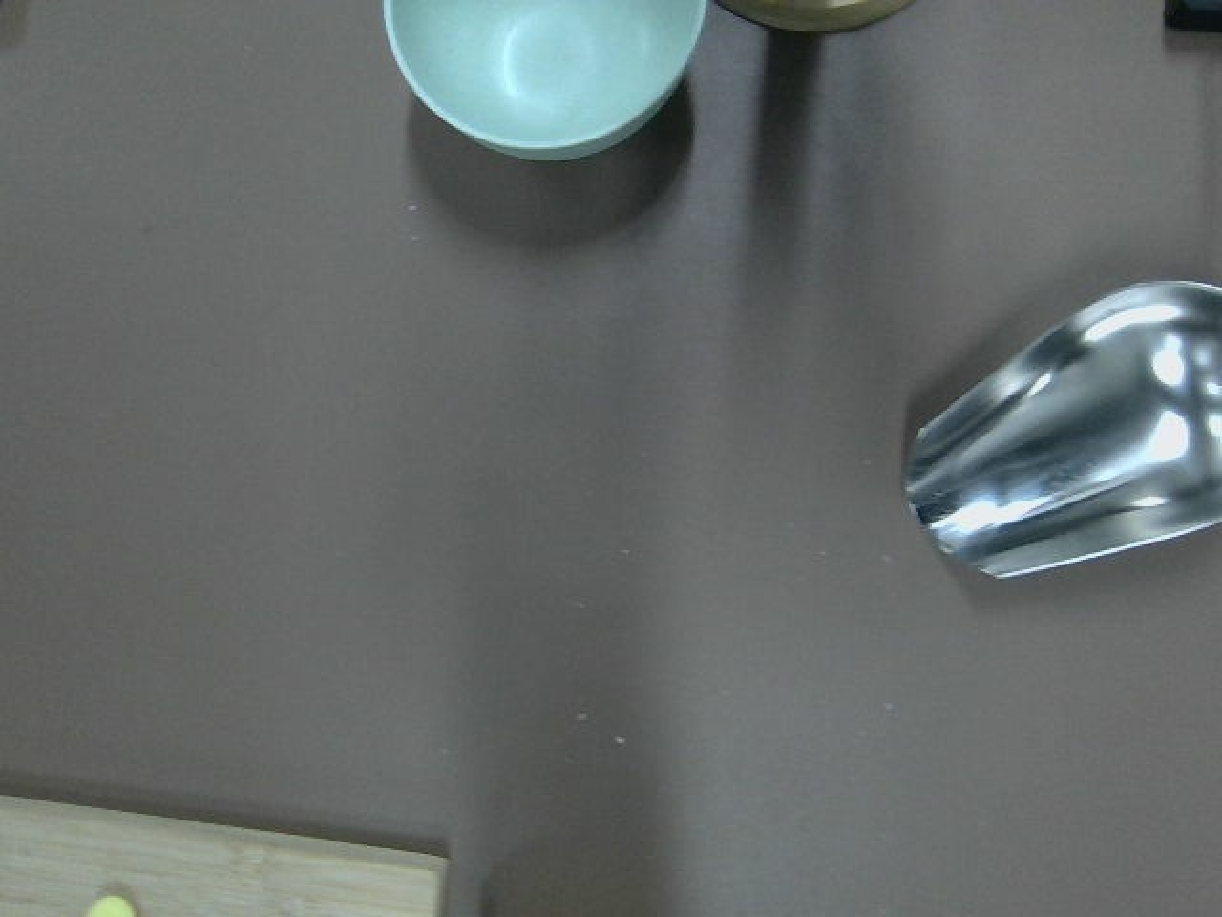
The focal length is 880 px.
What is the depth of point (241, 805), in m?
0.406
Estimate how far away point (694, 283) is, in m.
0.406
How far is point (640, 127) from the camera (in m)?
0.414
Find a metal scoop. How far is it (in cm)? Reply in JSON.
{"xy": [1083, 453], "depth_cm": 36.2}
